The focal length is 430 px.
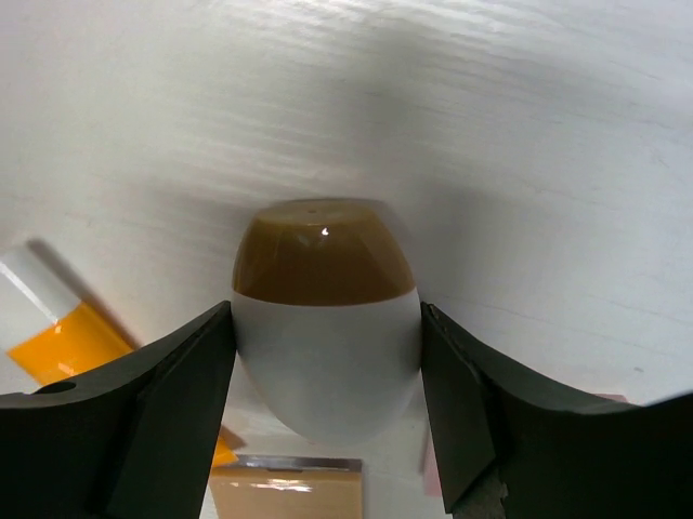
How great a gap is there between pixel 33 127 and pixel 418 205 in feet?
0.397

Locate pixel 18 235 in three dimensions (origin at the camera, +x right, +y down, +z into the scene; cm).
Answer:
(-11.4, -1.1, 14.6)

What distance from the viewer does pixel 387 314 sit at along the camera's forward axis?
0.411ft

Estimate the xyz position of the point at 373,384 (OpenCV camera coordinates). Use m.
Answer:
(0.008, 0.036, 0.130)

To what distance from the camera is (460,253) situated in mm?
139

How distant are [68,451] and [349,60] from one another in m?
0.107

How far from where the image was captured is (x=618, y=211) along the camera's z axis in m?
0.129

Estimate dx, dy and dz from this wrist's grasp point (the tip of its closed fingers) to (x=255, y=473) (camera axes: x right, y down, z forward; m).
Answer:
(-0.034, 0.074, 0.035)

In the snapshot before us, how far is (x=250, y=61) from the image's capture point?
0.116m

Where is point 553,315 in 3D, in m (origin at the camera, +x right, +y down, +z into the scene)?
(0.072, 0.017, 0.147)

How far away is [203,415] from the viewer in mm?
110

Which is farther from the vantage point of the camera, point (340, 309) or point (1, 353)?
point (1, 353)

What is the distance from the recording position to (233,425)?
182mm

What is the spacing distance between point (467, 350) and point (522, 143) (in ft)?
0.209

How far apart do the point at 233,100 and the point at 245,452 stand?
0.149 metres

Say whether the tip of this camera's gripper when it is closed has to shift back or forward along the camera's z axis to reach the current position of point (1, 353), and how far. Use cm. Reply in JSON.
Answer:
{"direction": "forward", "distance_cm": 2.2}

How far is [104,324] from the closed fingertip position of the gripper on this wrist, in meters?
0.081

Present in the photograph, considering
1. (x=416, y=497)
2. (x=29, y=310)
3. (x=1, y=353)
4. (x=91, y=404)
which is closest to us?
(x=91, y=404)

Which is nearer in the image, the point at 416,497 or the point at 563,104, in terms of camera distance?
the point at 563,104

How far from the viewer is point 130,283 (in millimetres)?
152

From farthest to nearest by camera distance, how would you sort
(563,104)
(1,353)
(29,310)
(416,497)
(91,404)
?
(416,497)
(1,353)
(29,310)
(563,104)
(91,404)

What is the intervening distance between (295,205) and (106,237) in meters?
0.067

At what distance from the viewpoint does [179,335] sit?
4.28 inches

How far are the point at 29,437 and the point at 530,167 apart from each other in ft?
0.422

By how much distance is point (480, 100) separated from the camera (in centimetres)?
11.7

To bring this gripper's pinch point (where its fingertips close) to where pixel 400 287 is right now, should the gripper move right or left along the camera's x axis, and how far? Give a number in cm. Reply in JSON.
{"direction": "right", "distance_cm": 2.2}

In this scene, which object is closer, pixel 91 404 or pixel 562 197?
pixel 91 404
